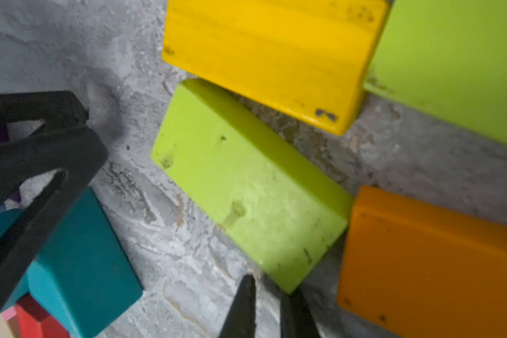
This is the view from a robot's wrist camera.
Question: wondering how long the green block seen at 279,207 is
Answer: 6.1 cm

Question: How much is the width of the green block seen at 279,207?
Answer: 3.2 cm

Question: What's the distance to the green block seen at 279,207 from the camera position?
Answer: 7.6 cm

